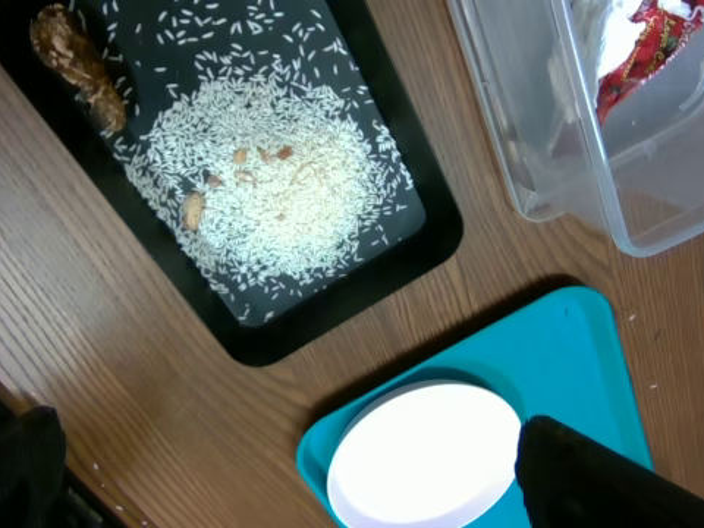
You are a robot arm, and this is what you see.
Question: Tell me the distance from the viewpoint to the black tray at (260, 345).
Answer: 37.1 cm.

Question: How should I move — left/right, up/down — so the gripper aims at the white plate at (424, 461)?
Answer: 12.4 cm to the right, then 29.3 cm down.

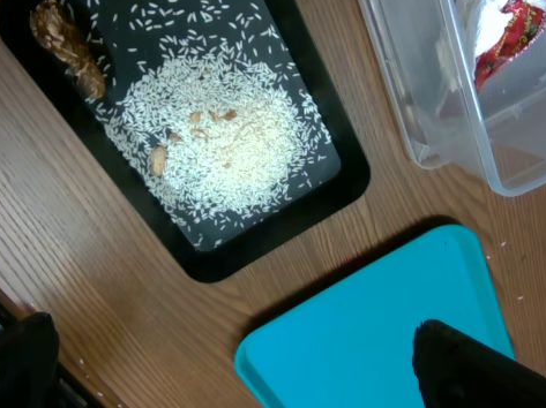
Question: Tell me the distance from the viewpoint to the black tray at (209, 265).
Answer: 36.5 cm.

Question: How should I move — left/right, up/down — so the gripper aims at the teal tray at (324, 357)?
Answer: 10.4 cm to the right, then 29.6 cm down.

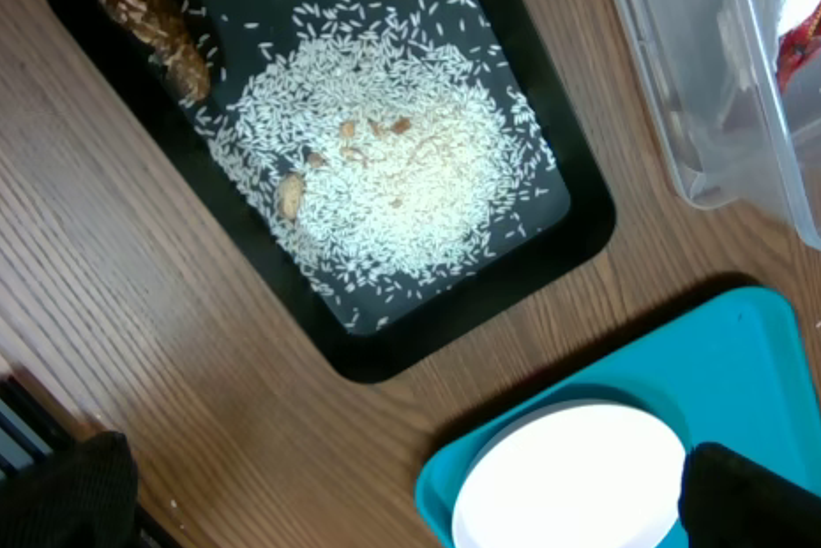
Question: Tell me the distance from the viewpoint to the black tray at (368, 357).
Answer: 36.4 cm.

